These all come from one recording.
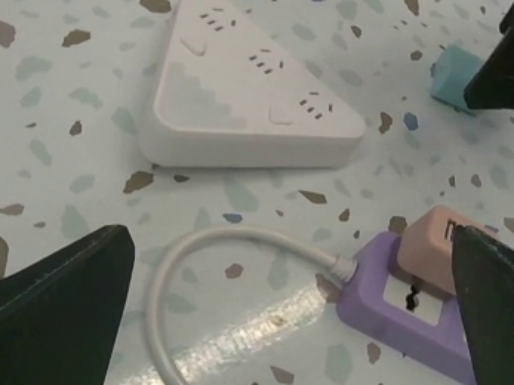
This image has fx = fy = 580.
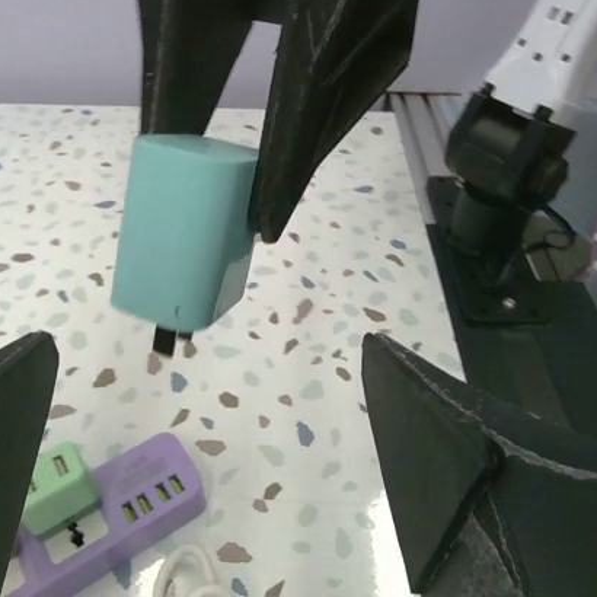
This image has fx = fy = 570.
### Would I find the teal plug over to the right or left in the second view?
left

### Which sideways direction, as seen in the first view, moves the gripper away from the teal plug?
left

